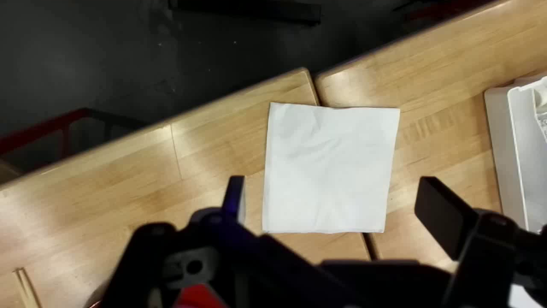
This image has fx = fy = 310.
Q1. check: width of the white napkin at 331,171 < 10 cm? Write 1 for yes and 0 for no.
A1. 0

